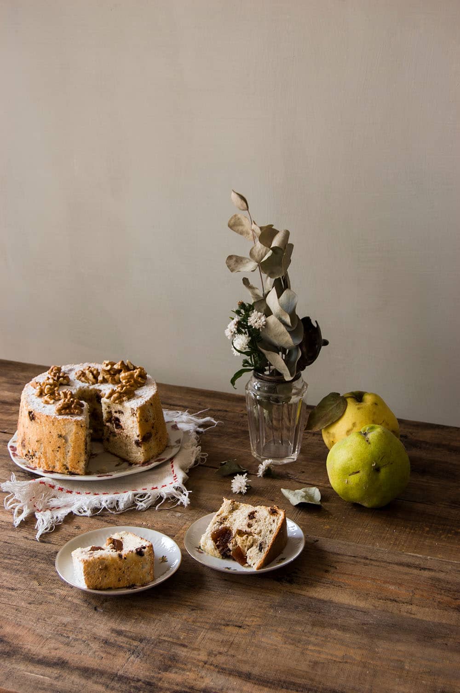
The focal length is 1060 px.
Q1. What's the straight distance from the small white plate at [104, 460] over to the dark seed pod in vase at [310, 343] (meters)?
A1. 0.32

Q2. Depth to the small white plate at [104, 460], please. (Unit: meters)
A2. 1.42

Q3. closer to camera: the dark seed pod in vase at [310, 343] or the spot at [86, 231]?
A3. dark seed pod in vase at [310, 343]

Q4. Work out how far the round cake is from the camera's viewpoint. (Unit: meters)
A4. 1.44

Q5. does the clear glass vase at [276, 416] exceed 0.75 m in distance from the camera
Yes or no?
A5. Yes

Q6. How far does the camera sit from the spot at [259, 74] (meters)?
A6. 1.63

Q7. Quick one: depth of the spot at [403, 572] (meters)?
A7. 1.20

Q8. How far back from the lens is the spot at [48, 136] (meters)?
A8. 1.81

